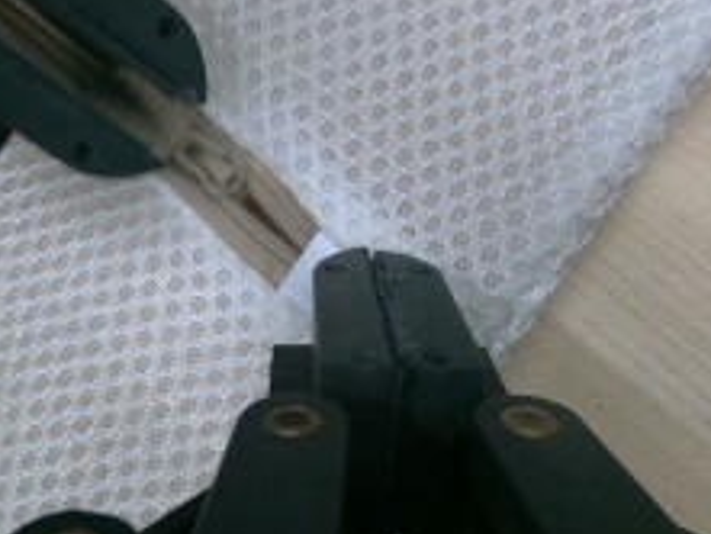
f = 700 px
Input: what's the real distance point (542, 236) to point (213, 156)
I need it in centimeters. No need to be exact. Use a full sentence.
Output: Measured in 3D, the distance from point (542, 236) to point (213, 156) is 6 cm.
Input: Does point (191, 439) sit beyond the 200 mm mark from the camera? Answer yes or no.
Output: No.
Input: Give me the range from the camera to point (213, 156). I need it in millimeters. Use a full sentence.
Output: The distance between the lens and point (213, 156) is 118 mm.
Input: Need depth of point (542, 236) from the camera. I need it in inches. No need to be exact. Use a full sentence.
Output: The distance between the lens and point (542, 236) is 4 in.
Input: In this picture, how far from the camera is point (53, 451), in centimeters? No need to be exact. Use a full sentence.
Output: The depth of point (53, 451) is 12 cm.
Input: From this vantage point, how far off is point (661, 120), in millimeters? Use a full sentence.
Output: The camera sees point (661, 120) at a depth of 114 mm.
